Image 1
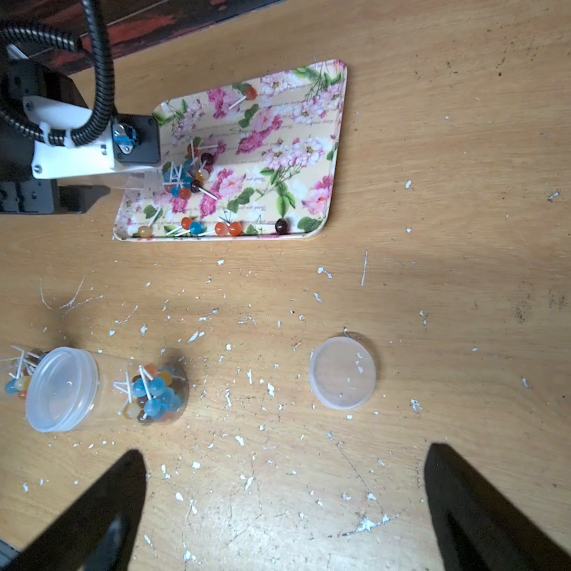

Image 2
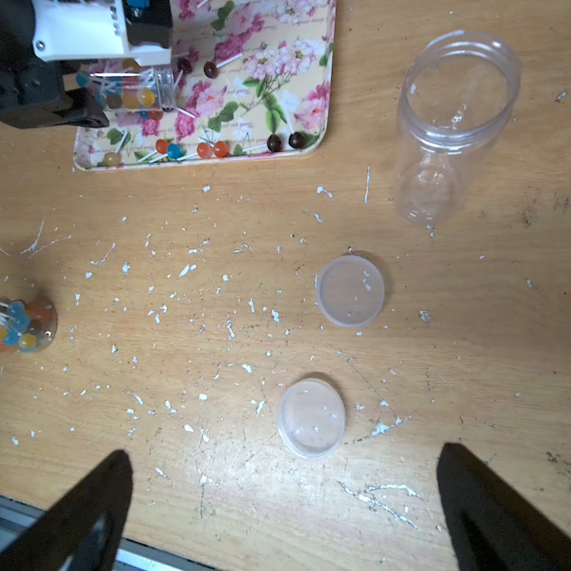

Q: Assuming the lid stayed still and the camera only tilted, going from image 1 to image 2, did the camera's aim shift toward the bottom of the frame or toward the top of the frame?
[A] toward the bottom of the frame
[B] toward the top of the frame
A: [A] toward the bottom of the frame
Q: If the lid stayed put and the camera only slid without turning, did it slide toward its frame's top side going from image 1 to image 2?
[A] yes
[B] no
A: [B] no
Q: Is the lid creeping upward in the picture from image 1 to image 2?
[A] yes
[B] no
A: [A] yes
